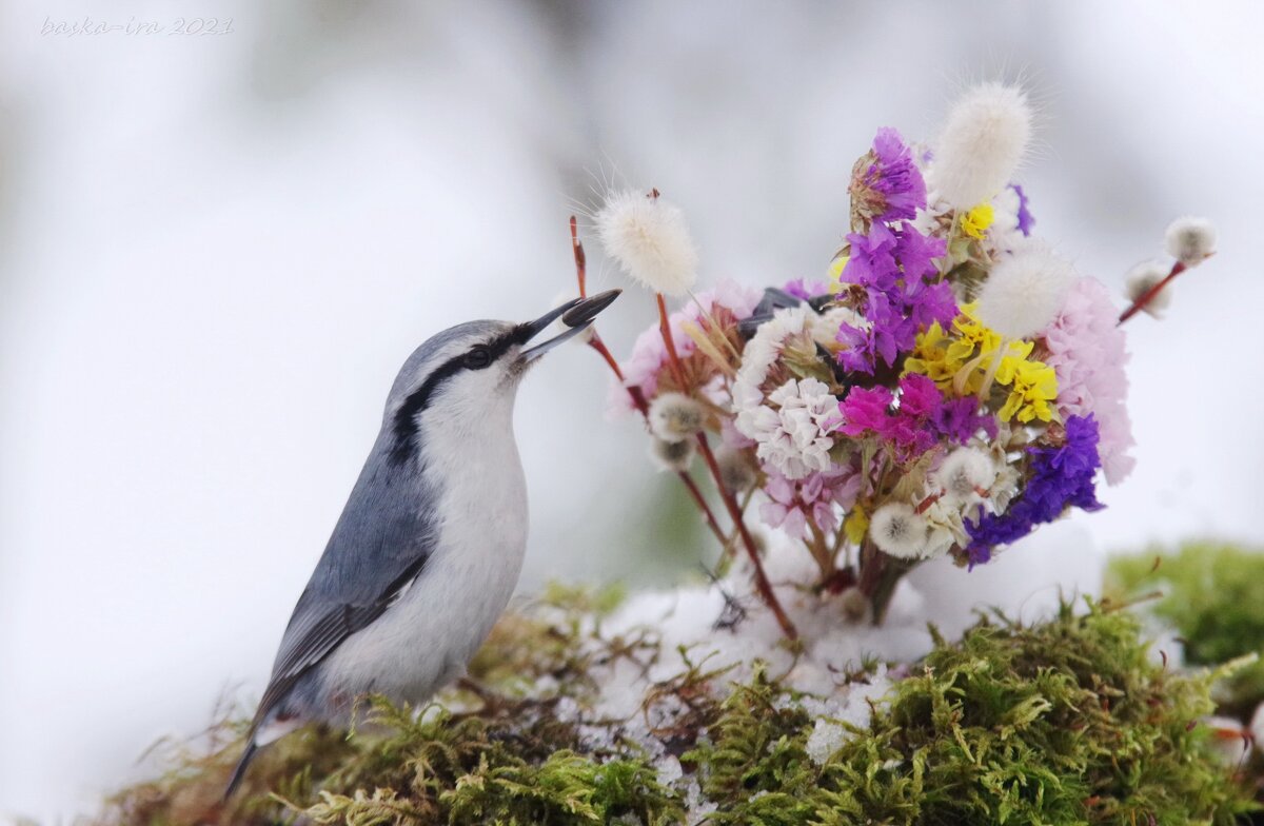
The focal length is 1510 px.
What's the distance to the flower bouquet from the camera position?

The camera is 0.324 meters from the flower bouquet.

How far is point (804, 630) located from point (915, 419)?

Roughly 0.080 meters in a straight line.

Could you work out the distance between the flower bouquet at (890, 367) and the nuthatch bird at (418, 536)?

About 0.110 meters.

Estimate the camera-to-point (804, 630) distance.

It's roughly 0.374 meters from the lens.

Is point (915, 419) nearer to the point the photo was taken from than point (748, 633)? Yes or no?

yes

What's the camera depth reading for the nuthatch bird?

0.338 meters from the camera.

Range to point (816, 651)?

0.364 meters from the camera.

